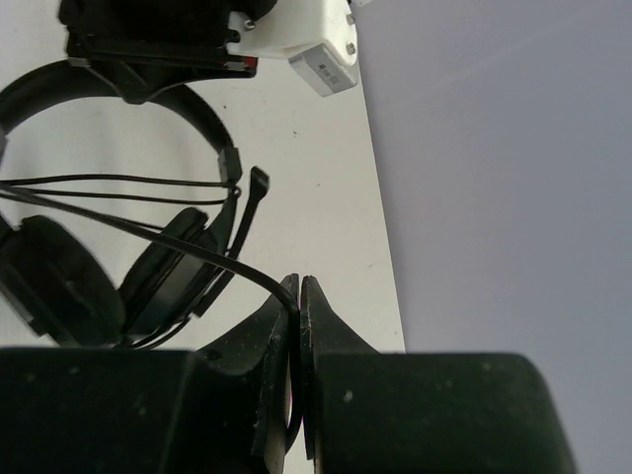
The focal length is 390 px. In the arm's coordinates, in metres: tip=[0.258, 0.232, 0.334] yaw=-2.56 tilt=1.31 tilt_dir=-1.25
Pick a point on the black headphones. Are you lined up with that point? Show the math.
Black headphones: pixel (57, 286)
Where the gripper would land if lowered vertically: (150, 317)
Error right in the picture ~ -0.053 m
Error up in the picture ~ 0.013 m
Picture right, in the arm's axes = (cos(yaw), sin(yaw)) = (cos(-2.56), sin(-2.56)) = (-0.836, -0.549)
Picture up, in the arm's axes = (-sin(yaw), cos(yaw)) = (0.549, -0.836)
Move = error right * picture right + error up * picture up = -0.053 * (-0.836, -0.549) + 0.013 * (0.549, -0.836) = (0.051, 0.018) m
New position = tip + move = (0.258, 0.232) + (0.051, 0.018) = (0.309, 0.250) m
Length of the move = sqrt(0.051**2 + 0.018**2) = 0.054 m
Lined up (within 0.02 m)? 0.054 >= 0.02, so no
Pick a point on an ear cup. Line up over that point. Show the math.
Ear cup: pixel (93, 290)
Where the gripper would land if lowered vertically: (150, 317)
Error right in the picture ~ -0.035 m
Error up in the picture ~ 0.012 m
Picture right, in the arm's axes = (cos(yaw), sin(yaw)) = (cos(-2.56), sin(-2.56)) = (-0.836, -0.549)
Picture up, in the arm's axes = (-sin(yaw), cos(yaw)) = (0.549, -0.836)
Move = error right * picture right + error up * picture up = -0.035 * (-0.836, -0.549) + 0.012 * (0.549, -0.836) = (0.036, 0.009) m
New position = tip + move = (0.258, 0.232) + (0.036, 0.009) = (0.294, 0.241) m
Length of the move = sqrt(0.036**2 + 0.009**2) = 0.037 m
Lined up to begin with (within 0.02 m)? 0.037 >= 0.02, so no
